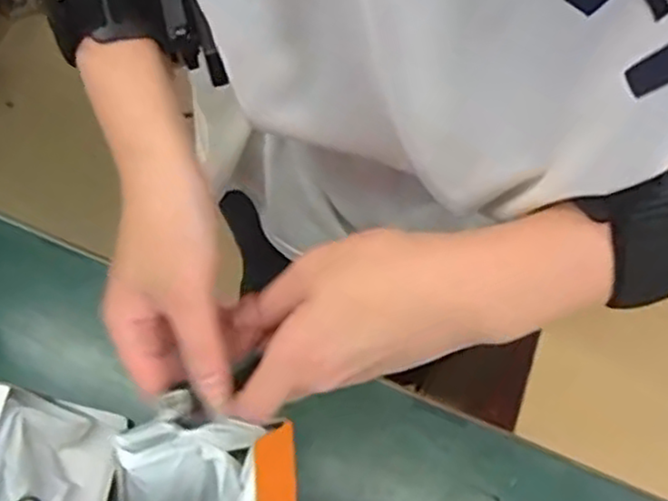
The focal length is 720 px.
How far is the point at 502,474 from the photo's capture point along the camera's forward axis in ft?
1.70

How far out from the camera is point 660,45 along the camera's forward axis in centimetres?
21.6

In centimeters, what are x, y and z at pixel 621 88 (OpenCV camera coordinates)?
(9.0, -5.1, 23.3)

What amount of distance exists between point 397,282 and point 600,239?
0.08 meters

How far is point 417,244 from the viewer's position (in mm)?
292

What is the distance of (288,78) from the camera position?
31.3 centimetres

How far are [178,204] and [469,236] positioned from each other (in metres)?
0.13

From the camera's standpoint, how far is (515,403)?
1.926 feet

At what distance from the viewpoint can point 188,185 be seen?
327 millimetres

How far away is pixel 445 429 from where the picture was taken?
529 millimetres

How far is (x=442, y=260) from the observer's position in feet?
0.94

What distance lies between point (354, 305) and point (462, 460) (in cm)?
27.3

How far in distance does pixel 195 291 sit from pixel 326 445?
0.24 meters

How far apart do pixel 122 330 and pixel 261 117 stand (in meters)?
0.12

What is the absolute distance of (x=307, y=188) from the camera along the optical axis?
44.8 centimetres

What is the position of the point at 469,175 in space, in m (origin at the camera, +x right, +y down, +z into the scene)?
(0.056, -0.031, 0.306)

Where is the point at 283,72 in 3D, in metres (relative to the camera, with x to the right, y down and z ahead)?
(-0.023, -0.077, 0.309)
